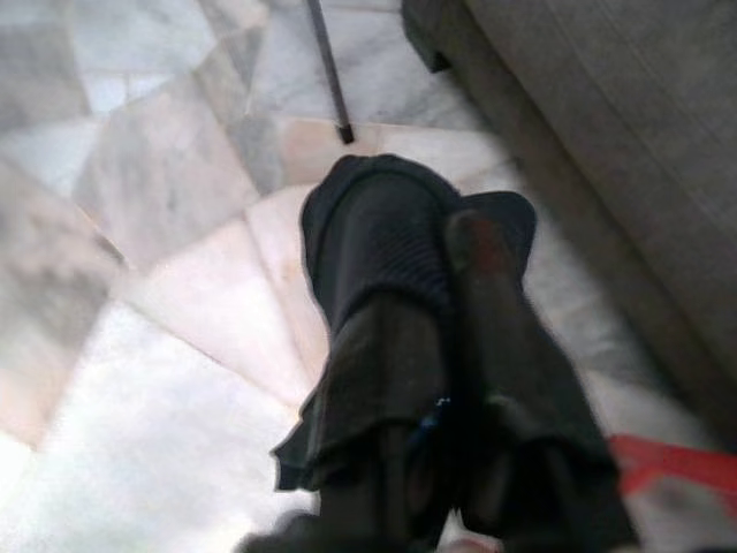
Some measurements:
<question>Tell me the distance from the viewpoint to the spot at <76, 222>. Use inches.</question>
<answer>30.6</answer>
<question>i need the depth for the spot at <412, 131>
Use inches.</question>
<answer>33.2</answer>
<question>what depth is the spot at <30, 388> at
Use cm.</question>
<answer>67.8</answer>
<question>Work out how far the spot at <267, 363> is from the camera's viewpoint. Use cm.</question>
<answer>69.2</answer>
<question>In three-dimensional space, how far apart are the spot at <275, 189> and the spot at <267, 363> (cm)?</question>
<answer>29.5</answer>
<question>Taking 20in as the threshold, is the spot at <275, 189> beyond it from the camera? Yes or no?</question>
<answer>yes</answer>
